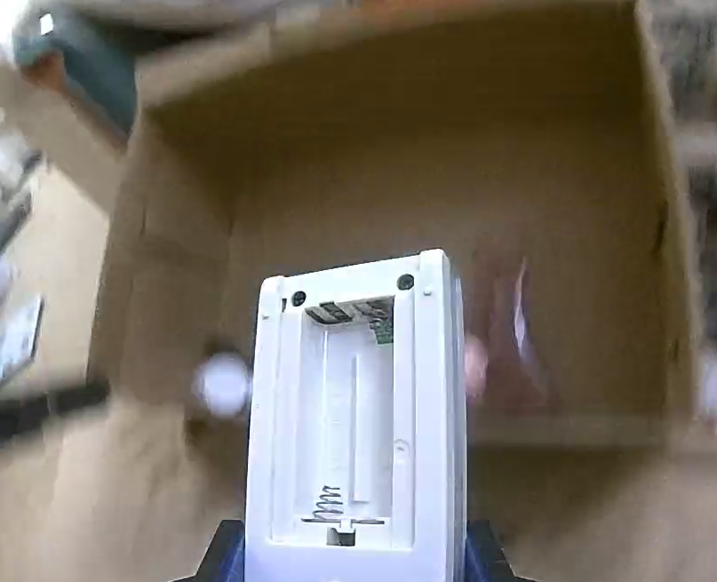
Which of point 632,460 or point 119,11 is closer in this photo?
point 632,460

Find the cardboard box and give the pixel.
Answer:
[665, 155]

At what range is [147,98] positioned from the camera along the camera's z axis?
1.032 ft

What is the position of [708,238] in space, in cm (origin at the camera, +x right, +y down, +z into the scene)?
(17.3, -3.4, 23.3)

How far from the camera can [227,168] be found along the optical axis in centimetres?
38.0

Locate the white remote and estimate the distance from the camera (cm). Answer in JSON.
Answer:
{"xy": [352, 518], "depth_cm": 10.1}

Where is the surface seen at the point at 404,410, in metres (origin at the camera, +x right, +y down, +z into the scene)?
(0.009, 0.023, 0.104)

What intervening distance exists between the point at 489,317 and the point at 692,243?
131 millimetres

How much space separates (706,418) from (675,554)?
0.211ft

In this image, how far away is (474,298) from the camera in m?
0.289

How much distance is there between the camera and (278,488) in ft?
0.351

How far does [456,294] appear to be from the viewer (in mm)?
120

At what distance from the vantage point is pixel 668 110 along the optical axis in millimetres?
174

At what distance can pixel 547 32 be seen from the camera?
8.90 inches

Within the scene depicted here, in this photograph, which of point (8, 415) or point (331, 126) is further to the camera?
point (331, 126)

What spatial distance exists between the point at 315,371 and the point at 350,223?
230 mm

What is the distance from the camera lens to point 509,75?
0.264 m

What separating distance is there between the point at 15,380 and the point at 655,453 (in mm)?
1641

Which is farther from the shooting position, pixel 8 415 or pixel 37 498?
pixel 37 498
